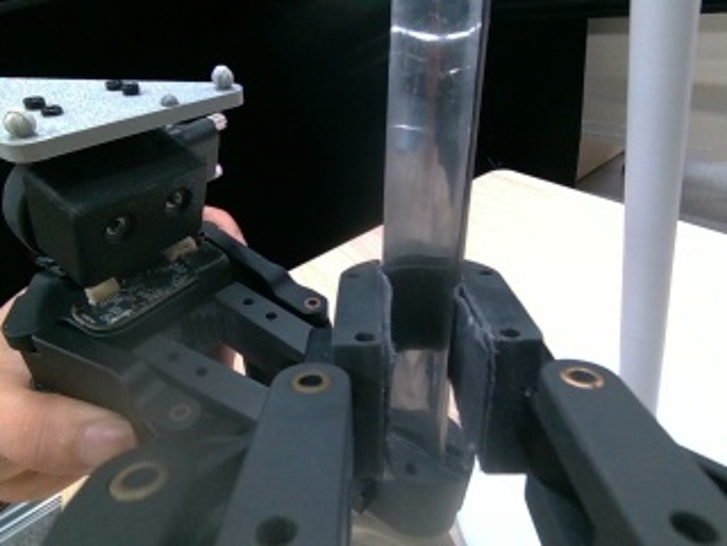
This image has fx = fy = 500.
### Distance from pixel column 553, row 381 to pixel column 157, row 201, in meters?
I get 0.119 meters.

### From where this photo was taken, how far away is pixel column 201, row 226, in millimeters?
The camera is 166 millimeters from pixel column 201, row 226.

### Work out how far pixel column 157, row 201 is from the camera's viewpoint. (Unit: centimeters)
The camera is 14.3 centimeters from pixel column 157, row 201.

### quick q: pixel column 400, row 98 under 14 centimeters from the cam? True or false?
True.

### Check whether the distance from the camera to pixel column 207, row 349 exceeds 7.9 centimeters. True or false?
True.

